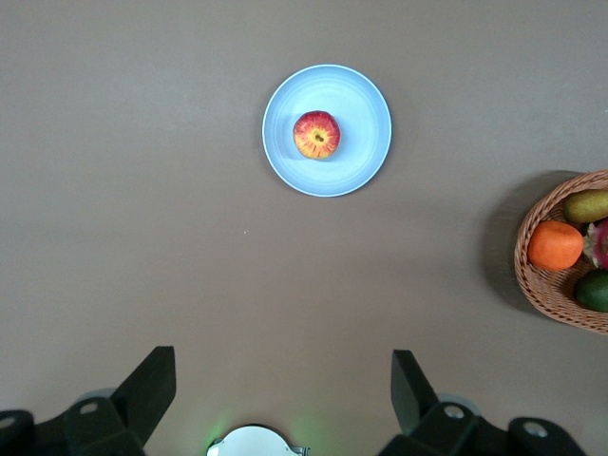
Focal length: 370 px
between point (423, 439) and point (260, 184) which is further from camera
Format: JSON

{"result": "point (260, 184)"}

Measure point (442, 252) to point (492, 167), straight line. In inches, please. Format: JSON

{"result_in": 6.3}

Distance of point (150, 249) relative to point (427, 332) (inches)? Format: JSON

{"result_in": 20.4}

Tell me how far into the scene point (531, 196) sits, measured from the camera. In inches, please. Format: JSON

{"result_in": 23.7}

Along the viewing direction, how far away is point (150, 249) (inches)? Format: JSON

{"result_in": 25.6}

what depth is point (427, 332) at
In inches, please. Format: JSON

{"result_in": 26.2}

